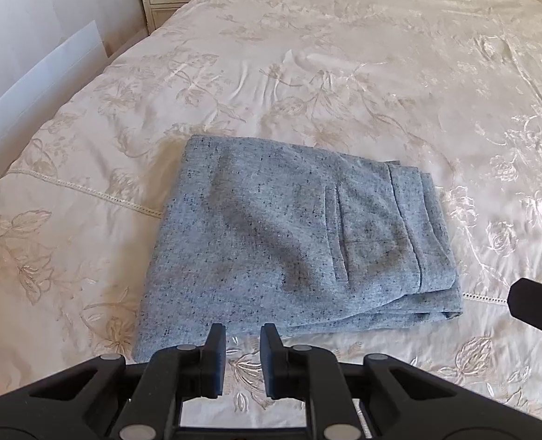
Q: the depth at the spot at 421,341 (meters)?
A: 0.301 m
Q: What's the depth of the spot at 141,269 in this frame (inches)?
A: 13.2 in
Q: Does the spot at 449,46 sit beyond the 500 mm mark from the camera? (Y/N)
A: Y
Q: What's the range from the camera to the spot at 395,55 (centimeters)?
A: 61.8 cm
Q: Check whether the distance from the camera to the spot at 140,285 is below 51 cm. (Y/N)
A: Y
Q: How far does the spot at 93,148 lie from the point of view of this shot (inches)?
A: 17.3 in
